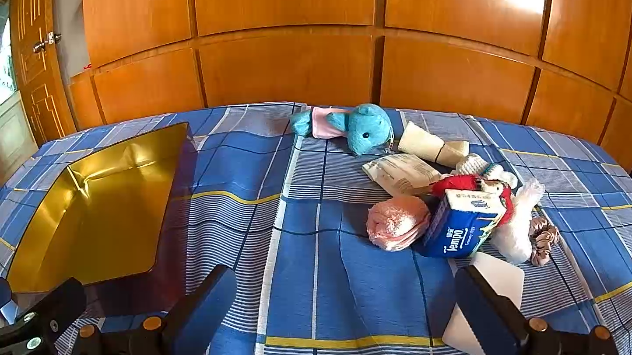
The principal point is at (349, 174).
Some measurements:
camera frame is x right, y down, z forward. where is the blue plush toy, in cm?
[2.9, -8.3, 35.6]
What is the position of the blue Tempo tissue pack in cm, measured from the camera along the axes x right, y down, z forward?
[9.7, 2.5, 20.0]
